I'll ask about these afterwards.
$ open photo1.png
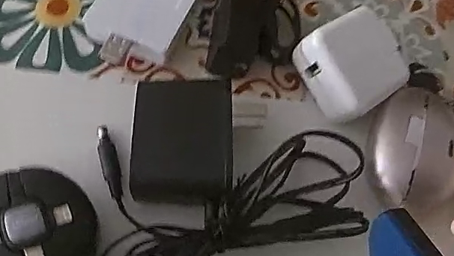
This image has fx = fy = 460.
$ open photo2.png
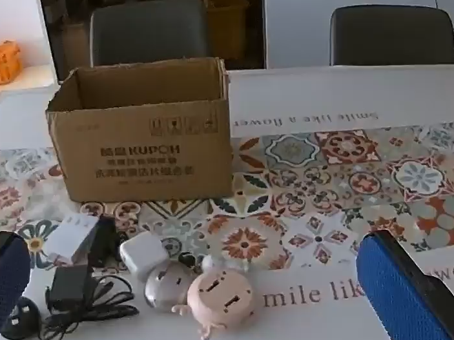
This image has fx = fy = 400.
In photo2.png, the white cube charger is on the left.
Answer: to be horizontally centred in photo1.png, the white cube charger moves left.
